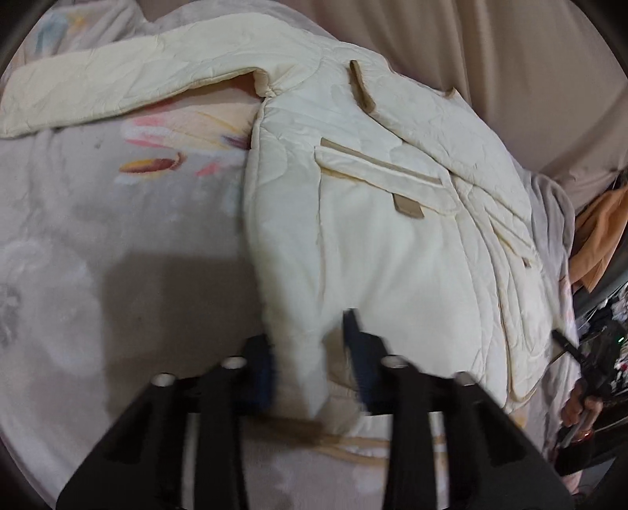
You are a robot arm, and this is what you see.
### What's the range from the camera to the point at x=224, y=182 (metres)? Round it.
0.16m, roughly.

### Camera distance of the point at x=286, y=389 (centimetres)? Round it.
The point at x=286, y=389 sits about 9cm away.

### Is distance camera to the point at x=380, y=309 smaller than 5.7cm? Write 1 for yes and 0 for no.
0

